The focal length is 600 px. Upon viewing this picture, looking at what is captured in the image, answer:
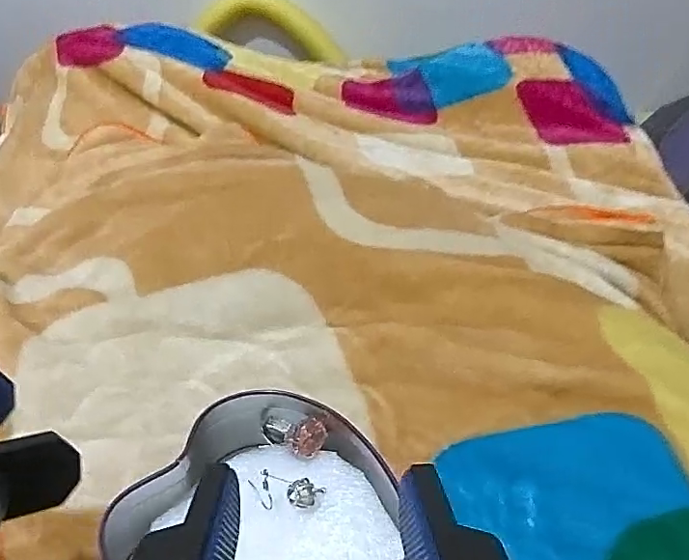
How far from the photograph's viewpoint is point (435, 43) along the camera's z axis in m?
1.345

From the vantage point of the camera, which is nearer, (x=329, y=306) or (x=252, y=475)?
(x=252, y=475)

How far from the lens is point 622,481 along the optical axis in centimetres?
20.6

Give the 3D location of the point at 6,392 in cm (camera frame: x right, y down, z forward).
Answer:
(-9.7, 3.1, 14.9)

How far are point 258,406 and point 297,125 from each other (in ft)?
1.407

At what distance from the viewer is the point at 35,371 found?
0.910 ft

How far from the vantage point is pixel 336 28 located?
4.431 feet

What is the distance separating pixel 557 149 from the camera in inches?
22.93

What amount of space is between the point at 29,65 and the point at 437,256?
0.640 m

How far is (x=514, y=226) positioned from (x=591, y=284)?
9.8 cm

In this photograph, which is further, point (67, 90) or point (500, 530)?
point (67, 90)

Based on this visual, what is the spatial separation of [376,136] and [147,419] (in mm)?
451

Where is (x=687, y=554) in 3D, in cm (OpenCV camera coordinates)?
(12.8, 9.7, 17.6)

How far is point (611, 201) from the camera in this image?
48.9cm

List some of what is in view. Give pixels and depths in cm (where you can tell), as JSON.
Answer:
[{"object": "silver earring", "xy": [302, 492], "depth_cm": 19.5}, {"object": "pink-stoned ring", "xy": [309, 434]}]

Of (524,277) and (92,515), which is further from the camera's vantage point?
(524,277)

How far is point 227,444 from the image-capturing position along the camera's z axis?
21.7cm

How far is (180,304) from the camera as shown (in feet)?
1.018
